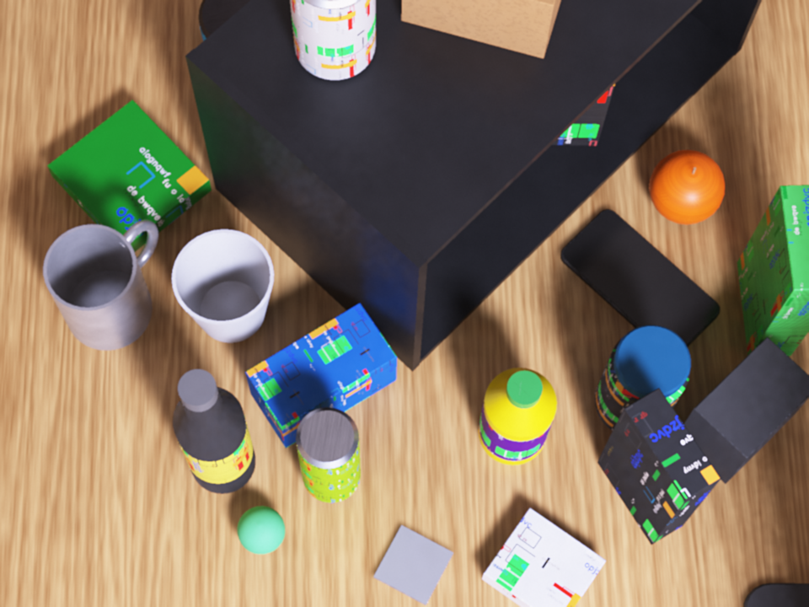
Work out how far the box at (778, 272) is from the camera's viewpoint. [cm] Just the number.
143
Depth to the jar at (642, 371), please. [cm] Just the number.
141
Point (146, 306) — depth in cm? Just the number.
152
